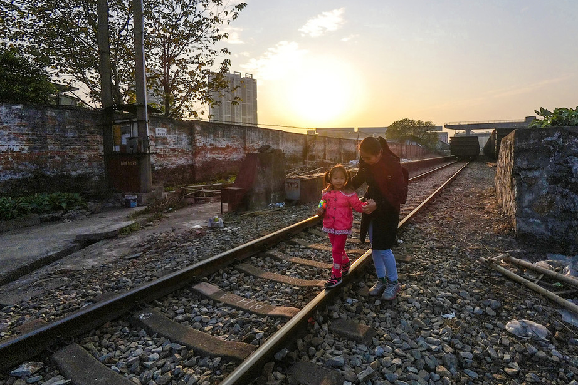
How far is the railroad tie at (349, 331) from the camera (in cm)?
227.3
